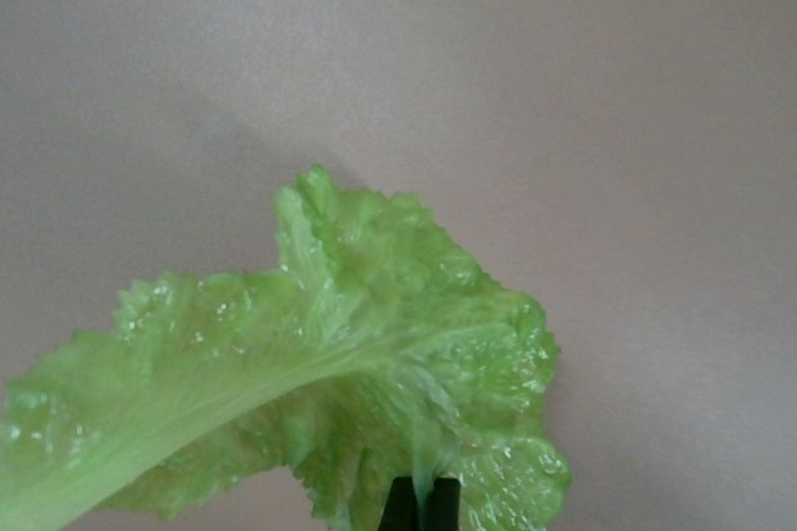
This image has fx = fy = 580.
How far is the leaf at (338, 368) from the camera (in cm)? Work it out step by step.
Actual size ≈ 13.0 cm
Opposite edges: (25, 374), (554, 364)
Size in pixels = √((554 − 25)² + (374 − 364)²) = 529 px
Depth = focal length × actual size / size in pixels = 580 × 13.0 / 529 = 14.3 cm
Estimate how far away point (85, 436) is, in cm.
12.5
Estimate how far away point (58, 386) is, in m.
0.129
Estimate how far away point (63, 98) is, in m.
0.235
